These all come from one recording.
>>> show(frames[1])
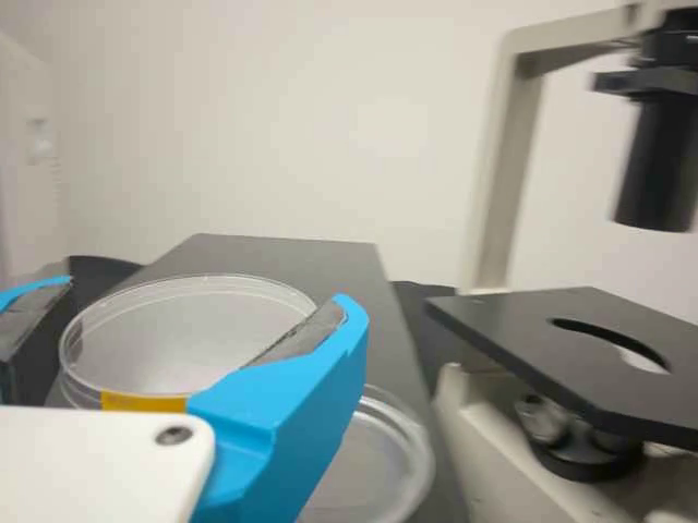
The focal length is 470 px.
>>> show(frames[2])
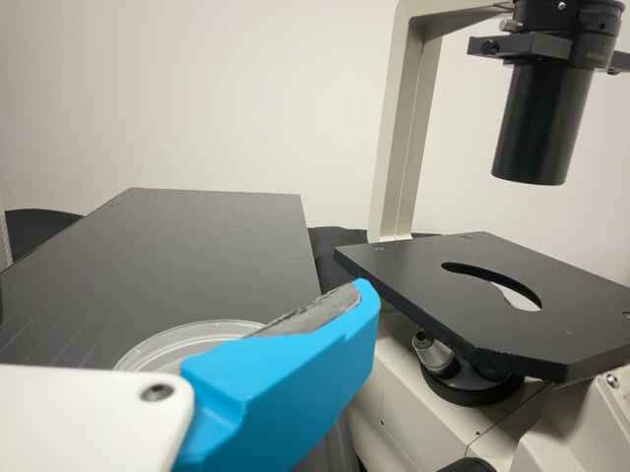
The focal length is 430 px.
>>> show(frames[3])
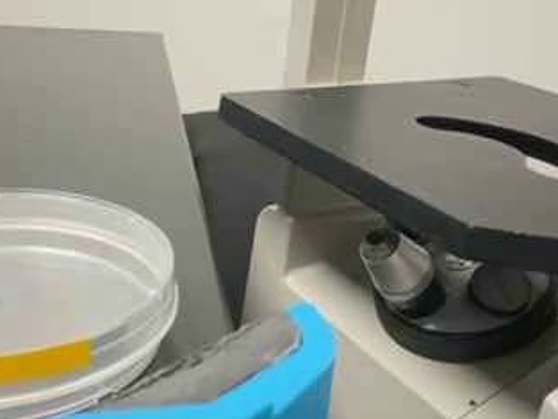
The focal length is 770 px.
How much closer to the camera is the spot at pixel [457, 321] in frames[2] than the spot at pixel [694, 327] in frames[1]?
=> 91 millimetres
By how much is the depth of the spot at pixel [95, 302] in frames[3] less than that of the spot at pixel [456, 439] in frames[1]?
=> 168 millimetres
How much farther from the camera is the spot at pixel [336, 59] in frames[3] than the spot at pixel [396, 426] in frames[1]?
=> 189 millimetres
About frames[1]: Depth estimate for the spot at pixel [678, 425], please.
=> 212 millimetres
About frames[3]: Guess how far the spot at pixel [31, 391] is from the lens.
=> 149 millimetres
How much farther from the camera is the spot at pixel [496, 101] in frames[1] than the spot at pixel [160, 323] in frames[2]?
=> 105 millimetres
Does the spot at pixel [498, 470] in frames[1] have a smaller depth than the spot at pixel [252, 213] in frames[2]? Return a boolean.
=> true
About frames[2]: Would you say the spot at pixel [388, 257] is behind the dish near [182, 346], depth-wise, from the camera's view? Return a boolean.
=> true
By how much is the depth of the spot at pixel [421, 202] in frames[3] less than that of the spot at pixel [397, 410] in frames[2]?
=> 94 millimetres
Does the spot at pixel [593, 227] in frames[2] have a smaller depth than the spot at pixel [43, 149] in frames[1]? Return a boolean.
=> false
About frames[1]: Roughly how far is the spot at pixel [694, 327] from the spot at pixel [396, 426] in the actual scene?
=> 256 millimetres
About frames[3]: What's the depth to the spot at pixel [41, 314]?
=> 195 millimetres
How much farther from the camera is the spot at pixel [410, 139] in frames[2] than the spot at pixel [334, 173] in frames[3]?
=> 110 millimetres
